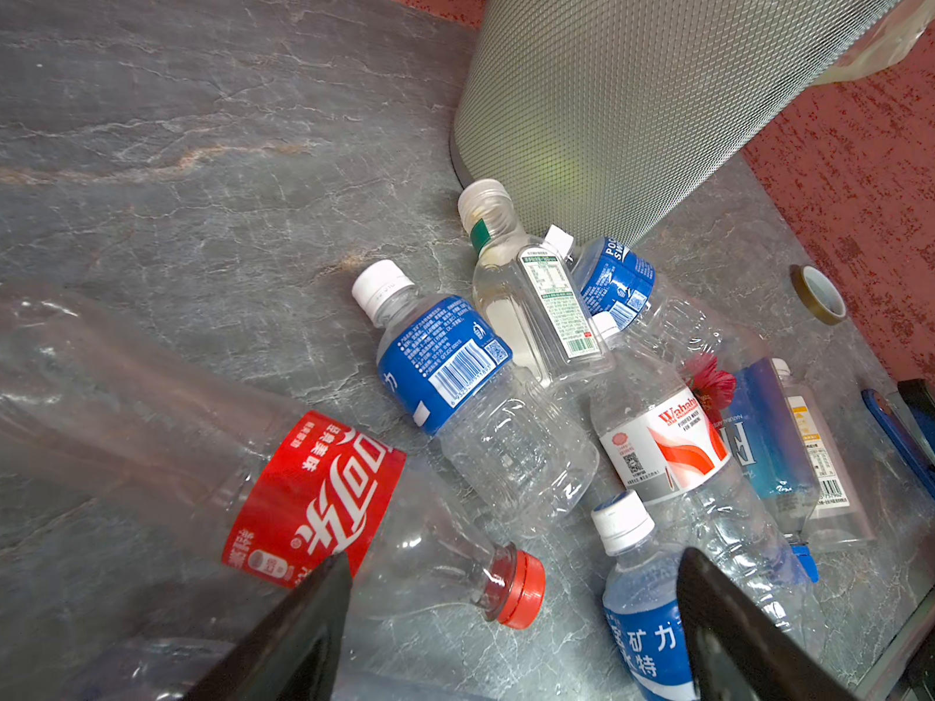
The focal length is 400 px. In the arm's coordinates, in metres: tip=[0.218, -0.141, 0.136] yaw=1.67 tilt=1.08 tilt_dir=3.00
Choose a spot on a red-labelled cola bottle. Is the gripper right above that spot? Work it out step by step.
Red-labelled cola bottle: pixel (315, 498)
Going straight down, the gripper lands at: (422, 593)
Offset right in the picture ≈ -0.047 m
Offset up in the picture ≈ 0.027 m
Picture right, in the arm's axes = (cos(yaw), sin(yaw)) = (cos(1.67), sin(1.67)) = (-0.099, 0.995)
Picture up, in the arm's axes = (-sin(yaw), cos(yaw)) = (-0.995, -0.099)
Move = offset right · picture right + offset up · picture up = -0.047 · (-0.099, 0.995) + 0.027 · (-0.995, -0.099) = (-0.022, -0.049) m
Target = tip + move = (0.218, -0.141) + (-0.022, -0.049) = (0.196, -0.190) m
Length of the move = √((-0.022)² + (-0.049)²) = 0.054 m
Lined up (within 0.02 m)? 0.054 ≥ 0.02, so no
